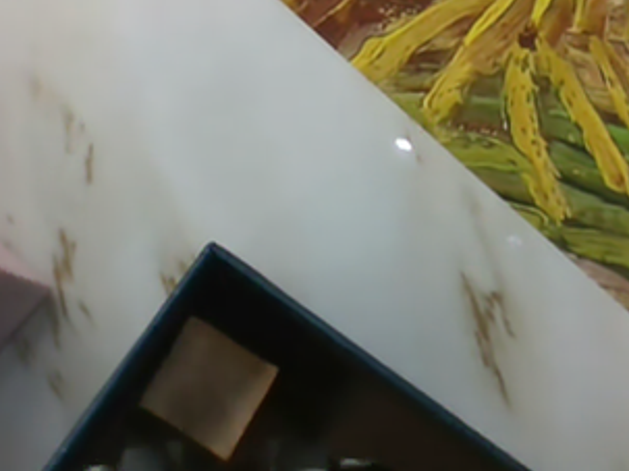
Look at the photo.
Checking: how far is the navy box near (320, 386) from the small wooden cube near (208, 391)? Report lengths in mm. No need to be exact. Answer in JSON.
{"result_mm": 37}
How far is pixel (310, 92) from pixel (449, 100)? Report lengths in mm. No need to be exact. Answer in JSON.
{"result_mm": 47}
Need depth of the navy box near (320, 386) from the camera. Report lengths in mm. No need to be exact. Answer in JSON.
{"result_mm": 302}
Can you tell how far the small wooden cube near (208, 391) is from the camera? Report lengths in mm. No need to be exact. Answer in JSON.
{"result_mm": 289}
Not the pixel distance, the real one: how far is pixel (565, 179) from pixel (102, 330)? Report lengths in mm. No need to be exact. Answer in JSON.
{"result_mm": 162}
What's the as-the-crow-flies distance from pixel (619, 341) to pixel (113, 17)? Report lengths in mm. No need to be exact. Answer in JSON.
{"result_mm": 199}
